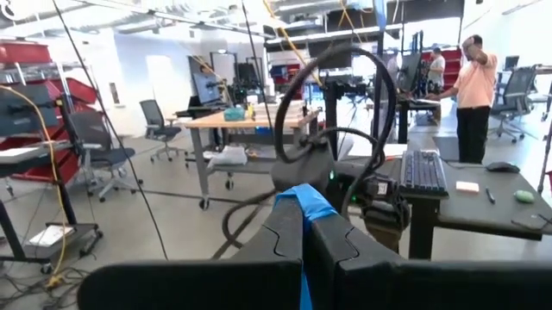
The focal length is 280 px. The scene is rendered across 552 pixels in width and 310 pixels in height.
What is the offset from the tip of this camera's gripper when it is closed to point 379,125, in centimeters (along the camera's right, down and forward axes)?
(35.1, -13.5, 89.1)

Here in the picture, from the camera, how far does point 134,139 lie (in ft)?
18.787

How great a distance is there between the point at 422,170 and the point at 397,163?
13.7 centimetres

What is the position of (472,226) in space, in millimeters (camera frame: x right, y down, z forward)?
(654, 234, 934)

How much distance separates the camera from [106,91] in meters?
5.305

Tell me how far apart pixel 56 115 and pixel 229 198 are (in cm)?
190.5

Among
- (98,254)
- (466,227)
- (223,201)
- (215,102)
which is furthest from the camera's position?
(215,102)

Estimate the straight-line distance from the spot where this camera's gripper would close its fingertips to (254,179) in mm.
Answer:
3801

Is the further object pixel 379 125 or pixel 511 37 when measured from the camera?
pixel 511 37

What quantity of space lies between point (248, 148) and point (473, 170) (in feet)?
8.816

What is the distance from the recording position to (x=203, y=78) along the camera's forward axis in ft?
12.927

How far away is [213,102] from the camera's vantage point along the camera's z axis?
156.05 inches

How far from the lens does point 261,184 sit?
3710 mm

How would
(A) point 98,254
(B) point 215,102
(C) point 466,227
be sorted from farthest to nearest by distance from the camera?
(B) point 215,102 > (A) point 98,254 > (C) point 466,227

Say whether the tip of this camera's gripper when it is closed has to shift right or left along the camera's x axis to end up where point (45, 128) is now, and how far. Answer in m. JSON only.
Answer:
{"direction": "left", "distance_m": 1.988}

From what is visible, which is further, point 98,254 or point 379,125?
point 98,254

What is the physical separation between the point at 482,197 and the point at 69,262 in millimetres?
3035

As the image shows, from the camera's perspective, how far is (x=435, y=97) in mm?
3338

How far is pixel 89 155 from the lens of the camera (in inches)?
138.11

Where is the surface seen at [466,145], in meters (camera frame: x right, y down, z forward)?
(2.220, -0.139, 3.273)

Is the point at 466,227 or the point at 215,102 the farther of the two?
the point at 215,102

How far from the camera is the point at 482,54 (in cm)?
288.9

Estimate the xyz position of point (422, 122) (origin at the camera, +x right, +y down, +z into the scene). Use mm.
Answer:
(2264, -551, 4375)

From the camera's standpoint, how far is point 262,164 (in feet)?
11.346

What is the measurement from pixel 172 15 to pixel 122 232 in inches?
148.21

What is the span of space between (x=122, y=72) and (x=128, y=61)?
241mm

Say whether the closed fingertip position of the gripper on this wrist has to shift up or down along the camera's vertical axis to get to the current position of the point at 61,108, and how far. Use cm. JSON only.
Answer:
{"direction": "up", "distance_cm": 46.4}
